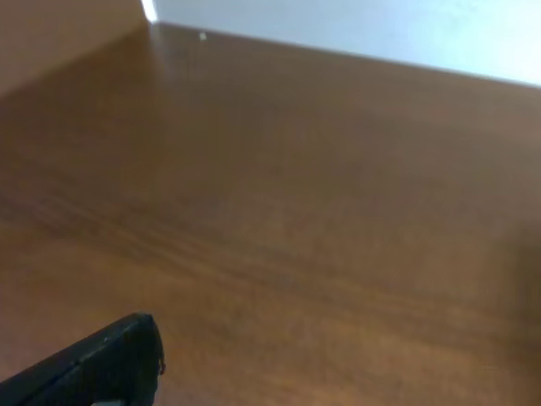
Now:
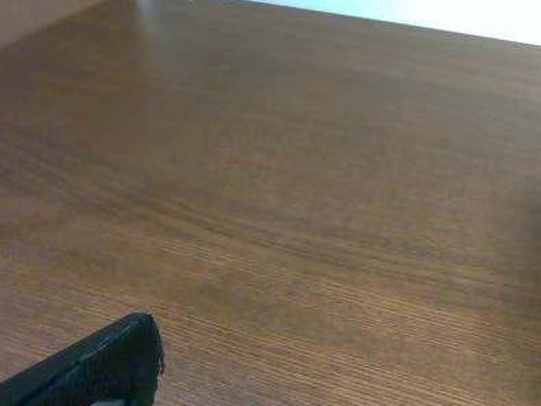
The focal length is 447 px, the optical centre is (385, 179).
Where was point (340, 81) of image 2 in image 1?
[342, 121]
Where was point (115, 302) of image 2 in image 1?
hidden
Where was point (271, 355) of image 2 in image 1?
[277, 393]
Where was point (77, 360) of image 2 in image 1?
on the gripper
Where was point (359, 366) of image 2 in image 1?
[358, 404]
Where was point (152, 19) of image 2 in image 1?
[164, 57]
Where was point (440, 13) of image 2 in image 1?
[438, 53]
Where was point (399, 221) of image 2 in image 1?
[397, 262]
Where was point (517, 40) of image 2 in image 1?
[511, 80]
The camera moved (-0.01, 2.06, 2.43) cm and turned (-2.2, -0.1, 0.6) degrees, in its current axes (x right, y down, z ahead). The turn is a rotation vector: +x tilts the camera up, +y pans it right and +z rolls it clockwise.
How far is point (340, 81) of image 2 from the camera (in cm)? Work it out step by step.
In image 1: (342, 121)
Lens distortion: small
Without the rotation = (342, 121) rotated by (2.2, 0.1, -0.6) degrees = (342, 104)
Parallax in y = 104 - 81 = 23 px
Pixels from centre = 104 - 179 = -75 px
Depth = (focal length * move down - pixels from centre * move ahead) / parallax = (447 * 2.06 - (-75) * 2.43) / 23 = (920.82 - (-182.25)) / 23 = 1103.07 / 23 = 48.0 cm
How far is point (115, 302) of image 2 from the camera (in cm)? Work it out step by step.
In image 1: hidden, so can't triangulate
Depth by eye ~ 26.3 cm
